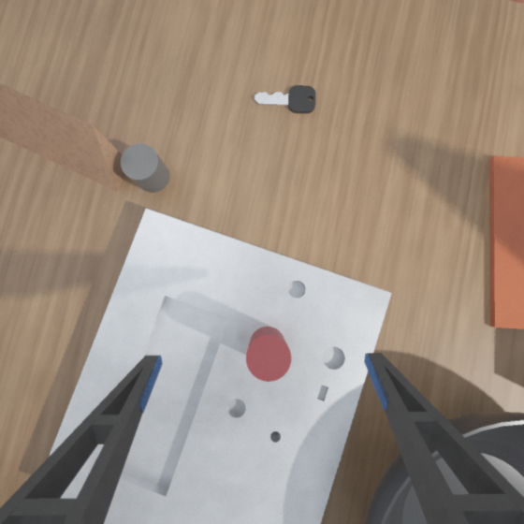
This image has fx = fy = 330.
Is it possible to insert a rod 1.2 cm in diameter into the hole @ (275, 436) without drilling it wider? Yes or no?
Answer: no
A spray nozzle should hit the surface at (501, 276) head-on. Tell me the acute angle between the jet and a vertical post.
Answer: 0°
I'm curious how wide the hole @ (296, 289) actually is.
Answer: 1.0 cm
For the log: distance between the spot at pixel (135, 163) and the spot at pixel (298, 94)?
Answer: 11.6 cm
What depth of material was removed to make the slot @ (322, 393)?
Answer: 0.3 cm
